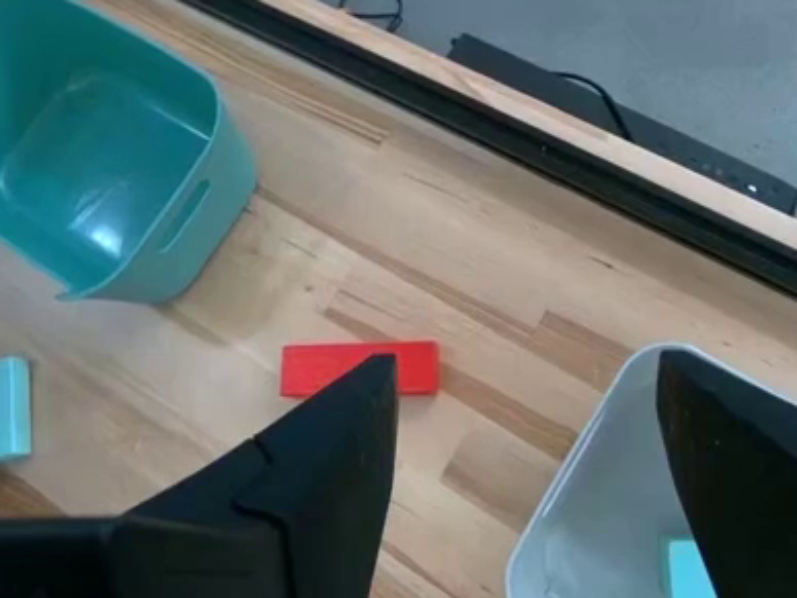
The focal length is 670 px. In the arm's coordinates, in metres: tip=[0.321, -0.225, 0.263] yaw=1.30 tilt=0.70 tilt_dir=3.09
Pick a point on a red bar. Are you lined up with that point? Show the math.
Red bar: at (317, 364)
Going straight down, the gripper lands at: (578, 447)
Gap right in the picture ≈ -0.148 m
Gap up in the picture ≈ 0.050 m
Picture right, in the arm's axes = (cos(yaw), sin(yaw)) = (cos(1.30), sin(1.30)) = (0.267, 0.964)
Picture up, in the arm's axes = (-sin(yaw), cos(yaw)) = (-0.964, 0.267)
Move = gap right × picture right + gap up × picture up = -0.148 × (0.267, 0.964) + 0.050 × (-0.964, 0.267) = (-0.088, -0.129) m
Goal = tip + move = (0.321, -0.225) + (-0.088, -0.129) = (0.233, -0.354) m
Distance to move = √((-0.088)² + (-0.129)²) = 0.156 m
Lined up (within 0.02 m)? 0.156 ≥ 0.02, so no
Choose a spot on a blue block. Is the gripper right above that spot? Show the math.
Blue block: at (1, 377)
Going straight down, the gripper lands at: (578, 447)
Gap right in the picture ≈ -0.355 m
Gap up in the picture ≈ 0.047 m
Picture right, in the arm's axes = (cos(yaw), sin(yaw)) = (cos(1.30), sin(1.30)) = (0.267, 0.964)
Picture up, in the arm's axes = (-sin(yaw), cos(yaw)) = (-0.964, 0.267)
Move = gap right × picture right + gap up × picture up = -0.355 × (0.267, 0.964) + 0.047 × (-0.964, 0.267) = (-0.140, -0.330) m
Goal = tip + move = (0.321, -0.225) + (-0.140, -0.330) = (0.181, -0.555) m
Distance to move = √((-0.140)² + (-0.330)²) = 0.358 m
Lined up (within 0.02 m)? 0.358 ≥ 0.02, so no
